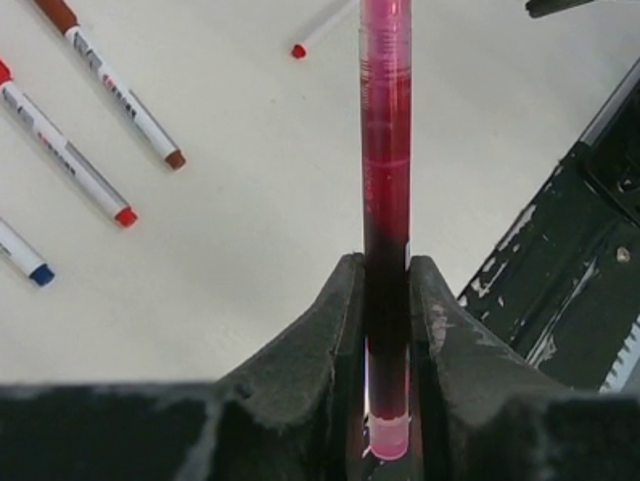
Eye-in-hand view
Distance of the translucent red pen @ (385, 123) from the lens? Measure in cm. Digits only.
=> 11.4
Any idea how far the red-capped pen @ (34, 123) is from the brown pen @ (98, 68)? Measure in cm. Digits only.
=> 4.7
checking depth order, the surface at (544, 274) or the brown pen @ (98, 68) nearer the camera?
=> brown pen @ (98, 68)
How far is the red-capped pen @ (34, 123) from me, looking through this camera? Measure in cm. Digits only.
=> 34.7
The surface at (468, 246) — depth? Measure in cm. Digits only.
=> 41.2
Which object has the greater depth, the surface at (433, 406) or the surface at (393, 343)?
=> surface at (393, 343)
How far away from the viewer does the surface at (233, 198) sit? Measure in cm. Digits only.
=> 37.6
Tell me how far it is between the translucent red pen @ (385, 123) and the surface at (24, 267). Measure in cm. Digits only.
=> 26.9
